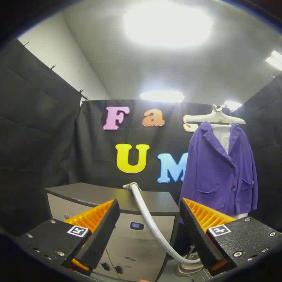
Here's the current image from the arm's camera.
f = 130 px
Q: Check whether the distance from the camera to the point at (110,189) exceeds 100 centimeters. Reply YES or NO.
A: NO.
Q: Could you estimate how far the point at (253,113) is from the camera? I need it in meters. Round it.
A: Roughly 0.87 meters from the viewpoint.
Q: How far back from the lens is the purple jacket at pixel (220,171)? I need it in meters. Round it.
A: Looks like 0.50 meters.
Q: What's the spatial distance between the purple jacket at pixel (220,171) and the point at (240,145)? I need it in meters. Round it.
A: Somewhere around 0.20 meters.
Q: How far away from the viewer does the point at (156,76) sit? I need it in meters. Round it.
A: I'd say 2.34 meters.
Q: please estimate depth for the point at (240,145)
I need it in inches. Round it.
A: 20 inches.
